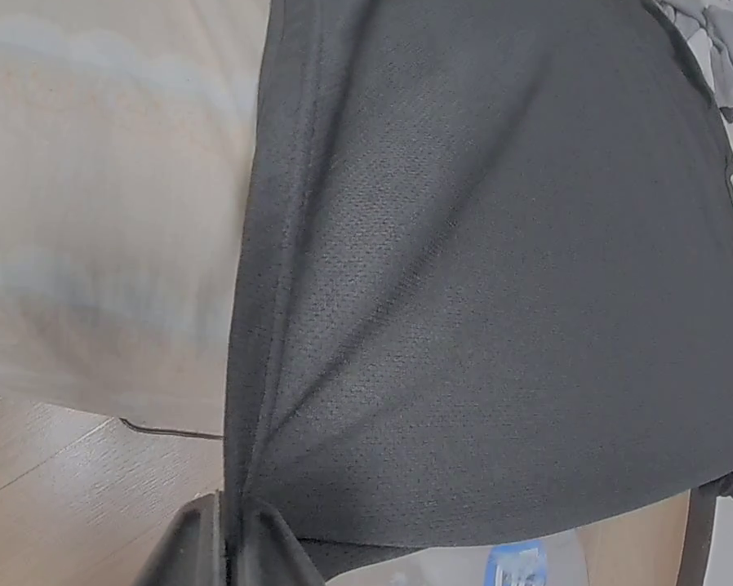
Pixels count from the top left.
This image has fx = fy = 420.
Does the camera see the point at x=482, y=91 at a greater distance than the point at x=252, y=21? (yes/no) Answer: yes
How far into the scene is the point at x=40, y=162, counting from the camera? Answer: 8.9 cm
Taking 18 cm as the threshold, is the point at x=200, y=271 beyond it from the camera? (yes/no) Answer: no
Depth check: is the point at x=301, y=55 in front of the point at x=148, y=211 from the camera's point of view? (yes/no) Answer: no
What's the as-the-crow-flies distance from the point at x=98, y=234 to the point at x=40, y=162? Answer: 2.8 cm
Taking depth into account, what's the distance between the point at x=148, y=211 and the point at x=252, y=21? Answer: 8.8 cm
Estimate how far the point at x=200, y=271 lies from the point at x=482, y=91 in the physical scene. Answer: 14.2 cm
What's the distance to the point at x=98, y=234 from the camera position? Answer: 9.7 cm
